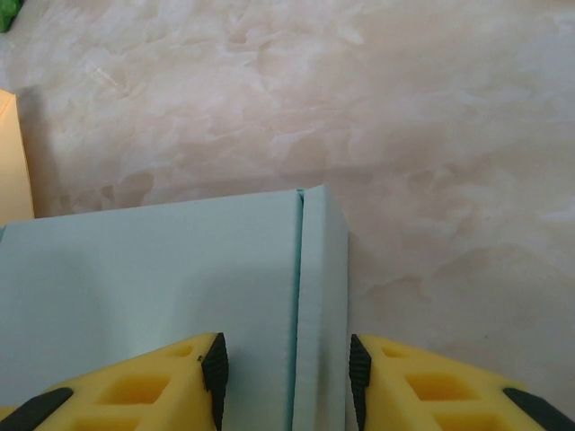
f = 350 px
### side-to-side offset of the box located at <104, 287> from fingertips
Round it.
7 cm to the left

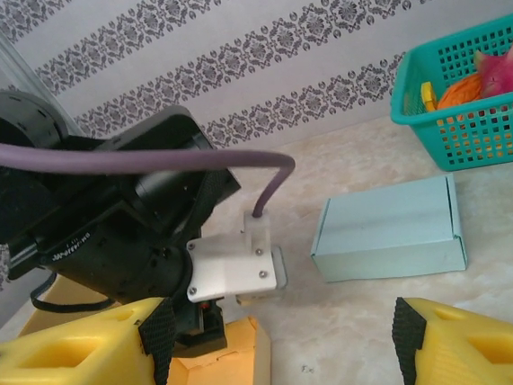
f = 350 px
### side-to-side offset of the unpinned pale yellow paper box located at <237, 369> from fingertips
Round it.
5 cm to the left

